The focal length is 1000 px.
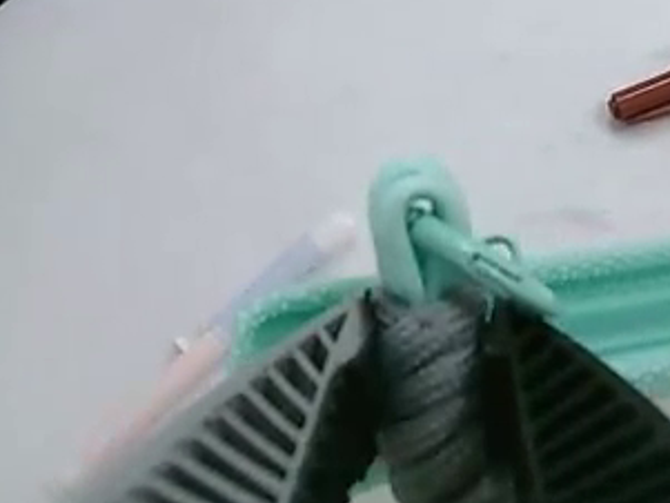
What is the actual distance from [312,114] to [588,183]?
116 mm

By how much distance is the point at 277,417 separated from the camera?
0.367 feet

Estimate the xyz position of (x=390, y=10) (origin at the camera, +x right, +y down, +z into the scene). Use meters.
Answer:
(0.022, -0.099, 0.407)

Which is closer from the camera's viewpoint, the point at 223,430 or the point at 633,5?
the point at 223,430

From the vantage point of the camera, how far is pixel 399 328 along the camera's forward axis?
136 millimetres

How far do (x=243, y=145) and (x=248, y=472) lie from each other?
318 mm

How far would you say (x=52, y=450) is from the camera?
1.331 feet

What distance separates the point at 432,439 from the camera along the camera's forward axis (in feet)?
0.43

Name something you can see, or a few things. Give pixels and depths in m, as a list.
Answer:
- pale stick (268, 277): 0.392 m

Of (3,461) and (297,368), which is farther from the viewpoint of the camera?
(3,461)

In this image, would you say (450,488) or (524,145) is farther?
(524,145)

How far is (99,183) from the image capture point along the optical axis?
43.1 cm

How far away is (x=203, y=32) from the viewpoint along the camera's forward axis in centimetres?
43.5

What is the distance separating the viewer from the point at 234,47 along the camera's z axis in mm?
427

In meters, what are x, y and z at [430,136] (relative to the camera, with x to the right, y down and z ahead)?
(0.037, -0.044, 0.386)

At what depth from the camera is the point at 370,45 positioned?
406mm

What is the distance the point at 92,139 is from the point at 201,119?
0.05m
